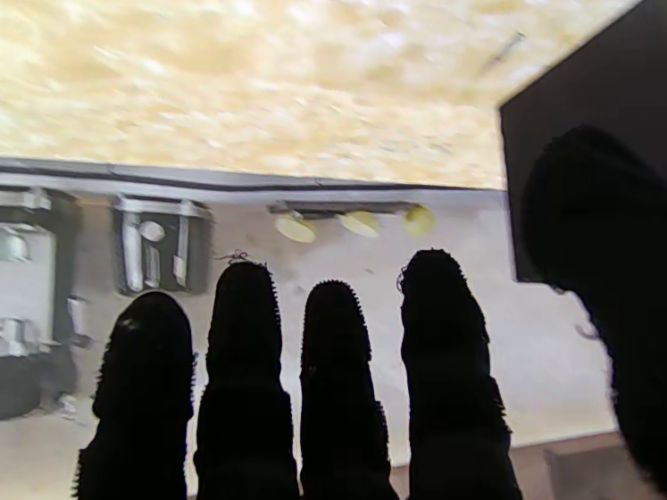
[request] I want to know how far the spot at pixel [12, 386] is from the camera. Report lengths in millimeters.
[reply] 469
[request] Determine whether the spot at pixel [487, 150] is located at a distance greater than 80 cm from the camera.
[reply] no
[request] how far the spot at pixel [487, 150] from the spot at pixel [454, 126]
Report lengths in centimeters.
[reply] 7
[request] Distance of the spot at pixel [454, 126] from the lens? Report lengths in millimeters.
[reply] 433
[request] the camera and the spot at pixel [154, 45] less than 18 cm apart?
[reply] no
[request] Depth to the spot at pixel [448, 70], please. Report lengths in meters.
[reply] 0.34
